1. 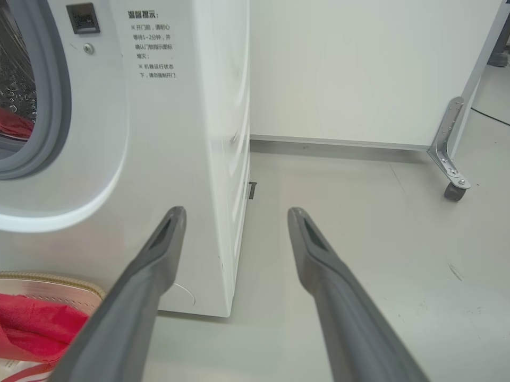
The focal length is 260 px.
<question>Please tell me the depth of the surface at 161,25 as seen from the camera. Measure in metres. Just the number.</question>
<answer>0.180</answer>
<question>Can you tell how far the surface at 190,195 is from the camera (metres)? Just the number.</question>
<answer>0.261</answer>
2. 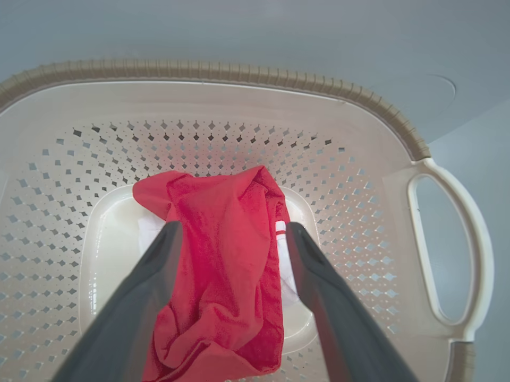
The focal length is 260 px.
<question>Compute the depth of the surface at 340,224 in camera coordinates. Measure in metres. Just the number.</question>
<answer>0.201</answer>
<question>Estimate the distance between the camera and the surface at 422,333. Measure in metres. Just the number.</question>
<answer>0.139</answer>
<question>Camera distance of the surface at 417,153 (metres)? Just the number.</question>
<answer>0.155</answer>
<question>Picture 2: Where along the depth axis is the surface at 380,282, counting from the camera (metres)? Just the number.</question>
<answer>0.167</answer>
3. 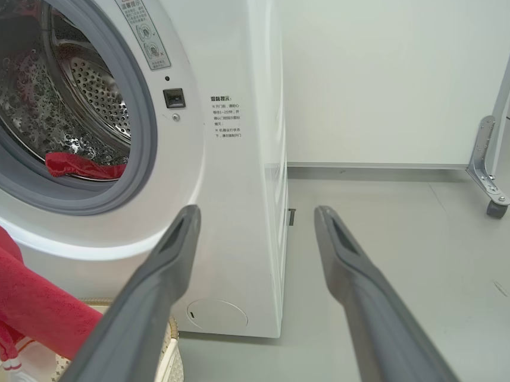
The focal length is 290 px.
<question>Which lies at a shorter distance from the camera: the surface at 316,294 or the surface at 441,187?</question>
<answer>surface at 316,294</answer>
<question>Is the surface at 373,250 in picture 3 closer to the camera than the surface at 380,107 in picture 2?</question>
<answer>No.</answer>
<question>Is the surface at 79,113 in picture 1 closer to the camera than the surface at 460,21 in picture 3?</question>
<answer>Yes.</answer>
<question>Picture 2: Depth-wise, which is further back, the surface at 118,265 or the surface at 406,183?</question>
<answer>surface at 118,265</answer>
